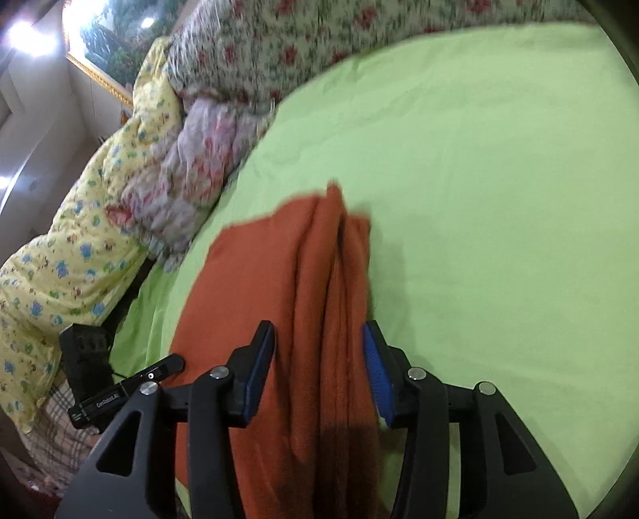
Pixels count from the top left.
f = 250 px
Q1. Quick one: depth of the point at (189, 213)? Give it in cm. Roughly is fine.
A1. 47 cm

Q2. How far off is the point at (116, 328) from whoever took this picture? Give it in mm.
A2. 427 mm

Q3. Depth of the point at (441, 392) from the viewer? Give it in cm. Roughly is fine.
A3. 6 cm

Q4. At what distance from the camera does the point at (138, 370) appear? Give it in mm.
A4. 383 mm

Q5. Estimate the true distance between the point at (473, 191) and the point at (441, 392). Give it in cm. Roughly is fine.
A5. 14 cm

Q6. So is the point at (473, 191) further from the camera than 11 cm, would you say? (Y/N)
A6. Y

